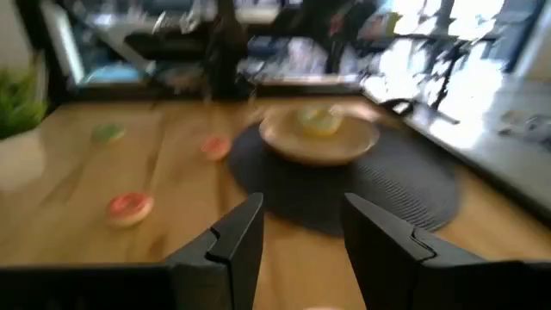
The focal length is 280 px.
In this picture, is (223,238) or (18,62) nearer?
(223,238)

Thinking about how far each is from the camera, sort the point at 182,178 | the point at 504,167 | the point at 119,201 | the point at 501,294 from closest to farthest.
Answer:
the point at 501,294 → the point at 119,201 → the point at 182,178 → the point at 504,167

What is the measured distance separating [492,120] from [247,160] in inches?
133.03

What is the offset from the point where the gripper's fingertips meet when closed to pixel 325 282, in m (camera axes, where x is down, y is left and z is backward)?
(0.104, -0.033, -0.160)

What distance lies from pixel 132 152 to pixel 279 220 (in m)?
0.28

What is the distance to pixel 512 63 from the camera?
163.56 inches

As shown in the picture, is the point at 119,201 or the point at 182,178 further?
the point at 182,178

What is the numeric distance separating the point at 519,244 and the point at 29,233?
0.55 meters

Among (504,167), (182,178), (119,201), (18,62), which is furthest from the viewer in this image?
(504,167)

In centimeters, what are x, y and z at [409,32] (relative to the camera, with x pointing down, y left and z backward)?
(-108.1, -113.0, -241.9)

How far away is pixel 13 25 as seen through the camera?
49.4 cm

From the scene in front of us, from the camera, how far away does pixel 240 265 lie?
0.07 m

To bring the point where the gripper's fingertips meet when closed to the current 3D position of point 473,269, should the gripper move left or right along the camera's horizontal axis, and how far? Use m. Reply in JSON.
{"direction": "right", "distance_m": 0.020}

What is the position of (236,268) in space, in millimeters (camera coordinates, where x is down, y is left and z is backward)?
(26, 10, -63)

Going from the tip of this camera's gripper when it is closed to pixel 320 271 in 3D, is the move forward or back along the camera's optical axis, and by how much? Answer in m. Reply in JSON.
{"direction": "forward", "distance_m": 0.170}

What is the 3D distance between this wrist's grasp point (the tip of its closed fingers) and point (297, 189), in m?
0.28

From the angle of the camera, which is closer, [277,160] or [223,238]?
[223,238]

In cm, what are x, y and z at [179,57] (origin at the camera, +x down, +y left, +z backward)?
(-31.9, 32.4, -89.6)

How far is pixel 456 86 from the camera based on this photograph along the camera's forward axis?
151.09 inches

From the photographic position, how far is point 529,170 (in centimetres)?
210.8

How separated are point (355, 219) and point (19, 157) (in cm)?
44.0

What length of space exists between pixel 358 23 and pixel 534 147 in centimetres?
293.1

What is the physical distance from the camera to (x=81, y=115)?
1.826 ft

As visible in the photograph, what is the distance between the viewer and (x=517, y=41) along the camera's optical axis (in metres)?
4.02

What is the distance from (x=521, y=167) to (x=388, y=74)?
1.92 metres

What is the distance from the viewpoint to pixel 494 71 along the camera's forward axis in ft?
14.04

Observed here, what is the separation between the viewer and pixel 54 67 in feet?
1.80
